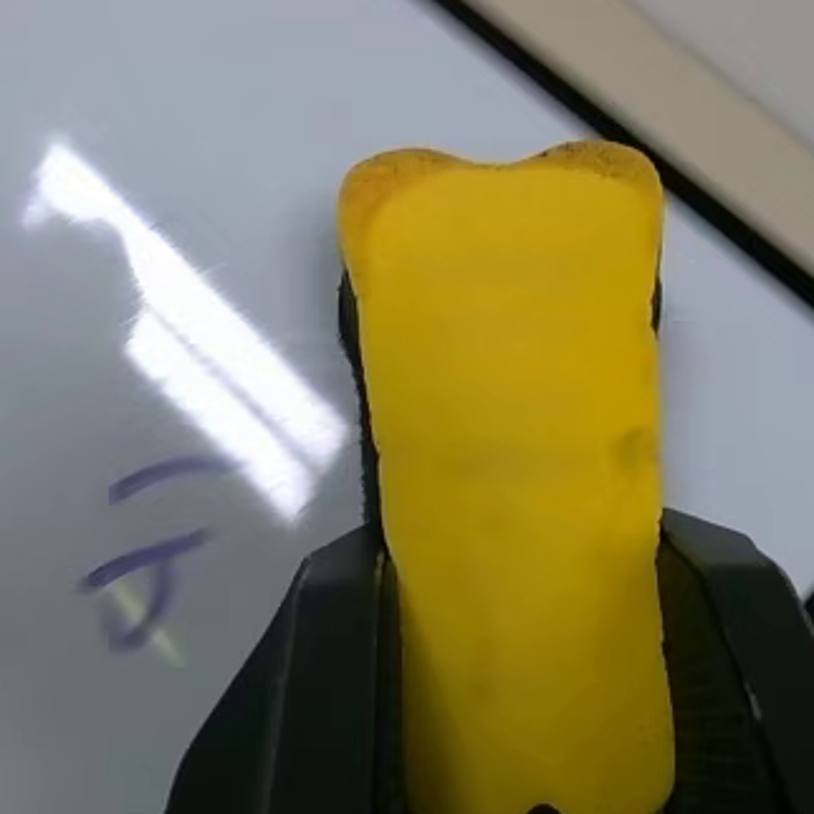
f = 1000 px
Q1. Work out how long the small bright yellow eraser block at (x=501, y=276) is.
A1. 0.061 m

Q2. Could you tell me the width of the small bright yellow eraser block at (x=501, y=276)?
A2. 0.026 m

